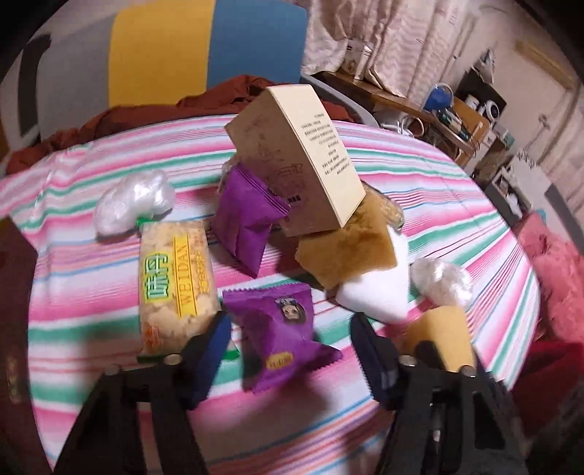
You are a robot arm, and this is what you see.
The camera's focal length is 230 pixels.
> What's the distance to the tilted cardboard box at pixel column 295, row 160 from the camera position in centimeters? No need to be exact. Leave out the unit.
12
> Judging from the image, how far is the purple snack packet at pixel column 281, row 329 from point column 173, row 346 in centimeters? No need to be exact. Leave out the unit.
6
> Tell me whether point column 173, row 346 is closer to the camera than point column 384, row 343.
No.
> Less than 7.3cm between the lens and the purple snack packet at pixel column 281, row 329?
No.
> Looking at this photo, is point column 344, row 125 or point column 123, row 394 farther from where the picture was taken?
point column 344, row 125
> How far away does point column 185, row 196 sit from the point where this was shot in centimeters? No need to be exact. Leave out the unit.
19
